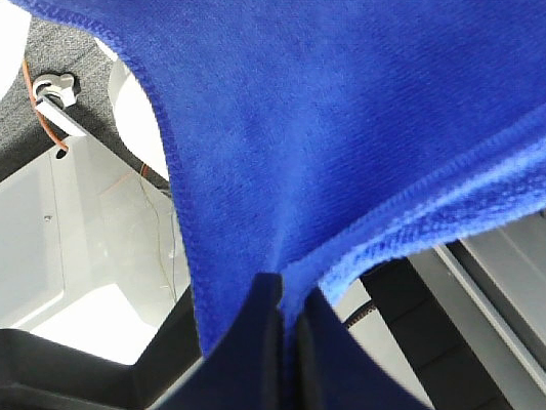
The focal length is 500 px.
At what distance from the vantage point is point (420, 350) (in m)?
0.307

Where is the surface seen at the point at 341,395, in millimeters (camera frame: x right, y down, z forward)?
(10, 26, 72)

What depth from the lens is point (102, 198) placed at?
2.757 ft

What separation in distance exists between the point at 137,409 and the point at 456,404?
0.170 metres

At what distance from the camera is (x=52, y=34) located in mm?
825

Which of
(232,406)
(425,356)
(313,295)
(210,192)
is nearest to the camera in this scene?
(232,406)

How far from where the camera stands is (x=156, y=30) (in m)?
0.169

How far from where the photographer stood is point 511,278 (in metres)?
0.315

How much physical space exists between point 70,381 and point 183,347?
5.7 cm

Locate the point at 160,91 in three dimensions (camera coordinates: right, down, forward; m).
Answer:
(-0.037, -0.037, 0.164)

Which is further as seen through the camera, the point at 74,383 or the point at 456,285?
the point at 456,285

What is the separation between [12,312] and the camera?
0.718 metres

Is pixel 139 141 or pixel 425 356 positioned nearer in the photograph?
pixel 425 356

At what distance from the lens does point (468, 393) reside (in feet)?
0.936

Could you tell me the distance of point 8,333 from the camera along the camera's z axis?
0.224 metres

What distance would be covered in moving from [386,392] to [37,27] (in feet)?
2.919

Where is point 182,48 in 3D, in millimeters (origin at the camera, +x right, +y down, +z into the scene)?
(-30, -52, 166)

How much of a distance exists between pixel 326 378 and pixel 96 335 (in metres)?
0.729

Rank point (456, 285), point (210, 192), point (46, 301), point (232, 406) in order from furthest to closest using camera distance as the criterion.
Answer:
point (46, 301) > point (456, 285) > point (210, 192) > point (232, 406)

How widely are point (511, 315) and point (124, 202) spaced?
2.285 ft

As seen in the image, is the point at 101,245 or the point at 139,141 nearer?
the point at 139,141

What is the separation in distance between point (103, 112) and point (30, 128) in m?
0.129

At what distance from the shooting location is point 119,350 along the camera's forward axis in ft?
2.573
